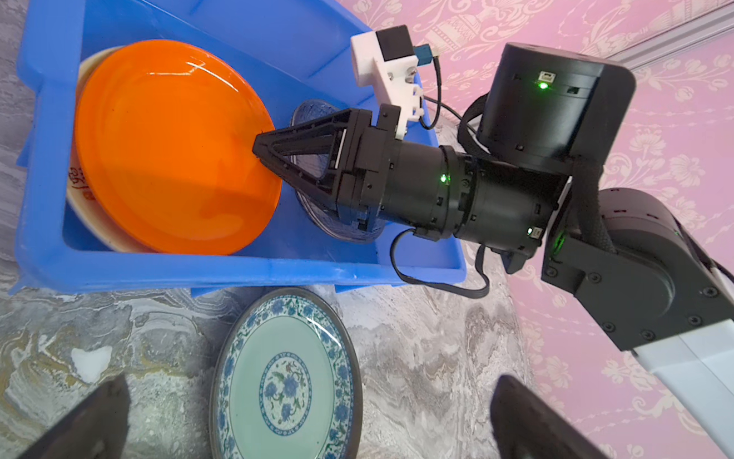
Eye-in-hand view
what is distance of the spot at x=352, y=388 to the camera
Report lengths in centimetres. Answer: 35.1 cm from the camera.
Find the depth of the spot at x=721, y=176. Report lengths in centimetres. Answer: The spot at x=721, y=176 sits about 68.2 cm away.
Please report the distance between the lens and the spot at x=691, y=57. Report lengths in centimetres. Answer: Its depth is about 69.9 cm.
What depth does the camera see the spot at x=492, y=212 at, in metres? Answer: 0.252 m.
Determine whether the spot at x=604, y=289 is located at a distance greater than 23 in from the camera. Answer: no
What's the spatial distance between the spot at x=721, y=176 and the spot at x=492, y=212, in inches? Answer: Roughly 25.4 in in a straight line.
